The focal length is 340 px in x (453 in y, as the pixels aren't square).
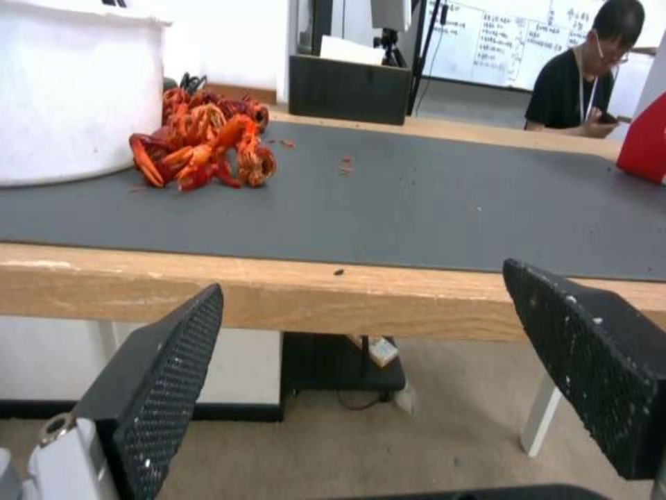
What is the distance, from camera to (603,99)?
1888 mm

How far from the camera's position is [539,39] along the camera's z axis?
257.2 centimetres

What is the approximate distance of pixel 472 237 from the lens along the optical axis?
9.52 inches

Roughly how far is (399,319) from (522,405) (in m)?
1.32

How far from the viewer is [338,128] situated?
0.54m

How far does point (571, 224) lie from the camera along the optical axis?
11.28 inches

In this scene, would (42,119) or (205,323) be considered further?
(42,119)

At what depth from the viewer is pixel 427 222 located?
10.05 inches

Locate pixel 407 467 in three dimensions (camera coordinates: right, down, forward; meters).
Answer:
(0.226, 0.485, 1.019)

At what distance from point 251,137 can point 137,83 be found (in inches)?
3.55

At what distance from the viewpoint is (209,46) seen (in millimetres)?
713

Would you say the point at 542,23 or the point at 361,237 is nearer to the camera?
the point at 361,237

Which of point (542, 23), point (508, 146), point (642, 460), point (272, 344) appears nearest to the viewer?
point (642, 460)

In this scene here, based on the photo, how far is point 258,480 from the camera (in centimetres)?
94.2

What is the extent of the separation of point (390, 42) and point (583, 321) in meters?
1.85

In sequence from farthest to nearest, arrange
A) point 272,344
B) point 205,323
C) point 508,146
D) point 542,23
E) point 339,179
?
point 542,23 → point 272,344 → point 508,146 → point 339,179 → point 205,323

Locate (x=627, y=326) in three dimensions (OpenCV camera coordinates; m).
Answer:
(0.068, 0.013, 0.077)

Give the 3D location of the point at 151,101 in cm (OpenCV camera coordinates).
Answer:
(-15.1, -9.6, 27.9)

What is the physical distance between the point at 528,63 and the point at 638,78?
775 mm

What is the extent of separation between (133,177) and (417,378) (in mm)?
1216

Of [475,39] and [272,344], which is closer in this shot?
[272,344]

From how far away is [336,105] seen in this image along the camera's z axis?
633 mm

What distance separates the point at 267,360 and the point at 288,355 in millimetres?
204
